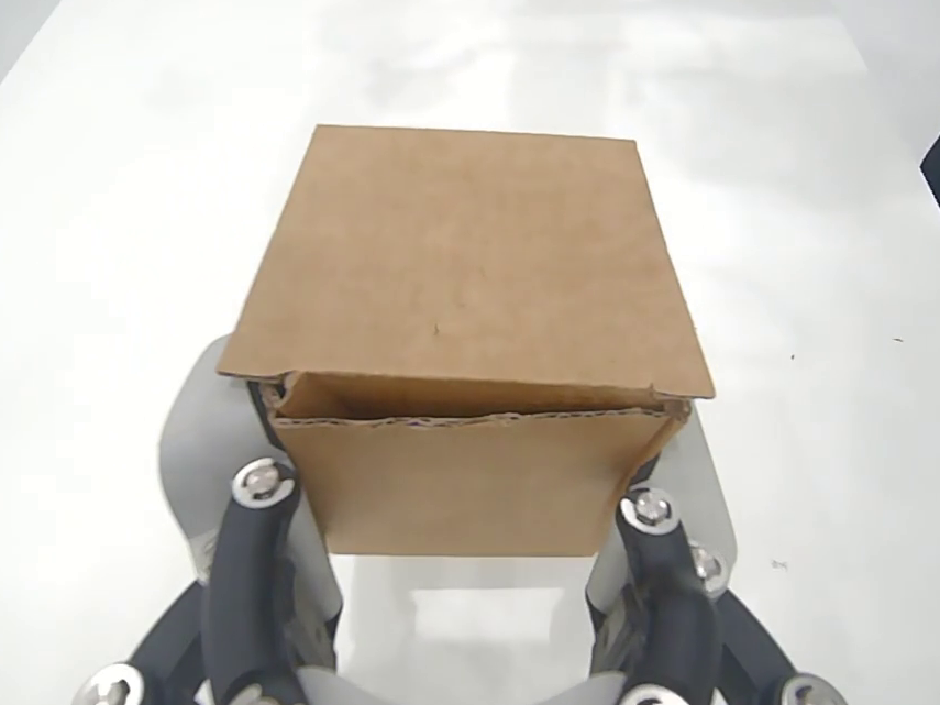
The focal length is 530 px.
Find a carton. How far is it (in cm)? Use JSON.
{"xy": [467, 284], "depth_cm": 10.0}
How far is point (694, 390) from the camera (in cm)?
8.6
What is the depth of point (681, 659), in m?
0.069
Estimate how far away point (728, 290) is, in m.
0.256
